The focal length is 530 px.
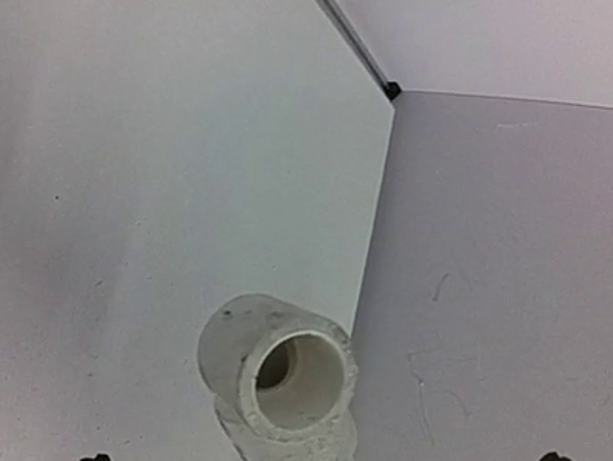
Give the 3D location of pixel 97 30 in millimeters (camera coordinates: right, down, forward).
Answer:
(-130, -123, 291)

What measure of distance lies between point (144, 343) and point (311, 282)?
0.890ft

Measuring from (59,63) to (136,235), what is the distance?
12.9 centimetres

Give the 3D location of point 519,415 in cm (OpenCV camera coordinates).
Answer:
(29.3, 25.8, 65.5)

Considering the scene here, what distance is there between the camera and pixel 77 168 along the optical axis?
29.7 centimetres

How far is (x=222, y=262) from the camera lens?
0.446m

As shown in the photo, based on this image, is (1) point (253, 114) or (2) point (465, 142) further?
(2) point (465, 142)

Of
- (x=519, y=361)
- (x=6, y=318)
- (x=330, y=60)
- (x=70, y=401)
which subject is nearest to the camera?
(x=6, y=318)

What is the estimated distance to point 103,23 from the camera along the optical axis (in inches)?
11.59

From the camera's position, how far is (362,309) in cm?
77.4

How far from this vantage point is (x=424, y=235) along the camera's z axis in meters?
0.761

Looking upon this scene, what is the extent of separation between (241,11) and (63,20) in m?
0.184

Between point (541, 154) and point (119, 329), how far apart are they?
24.65 inches

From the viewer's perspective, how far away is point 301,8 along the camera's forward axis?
0.502m

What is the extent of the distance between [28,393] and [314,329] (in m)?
0.230

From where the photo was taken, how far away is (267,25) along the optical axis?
1.493 feet

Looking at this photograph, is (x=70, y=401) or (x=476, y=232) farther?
(x=476, y=232)

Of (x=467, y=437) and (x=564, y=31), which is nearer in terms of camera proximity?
(x=564, y=31)

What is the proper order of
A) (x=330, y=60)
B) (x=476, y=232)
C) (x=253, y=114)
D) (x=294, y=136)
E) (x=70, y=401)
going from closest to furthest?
(x=70, y=401) < (x=253, y=114) < (x=294, y=136) < (x=330, y=60) < (x=476, y=232)

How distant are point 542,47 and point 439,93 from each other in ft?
0.739

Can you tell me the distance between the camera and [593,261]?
0.654m

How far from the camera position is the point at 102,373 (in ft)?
1.094

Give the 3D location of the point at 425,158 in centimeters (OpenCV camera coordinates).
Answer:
(18.2, -11.1, 78.3)
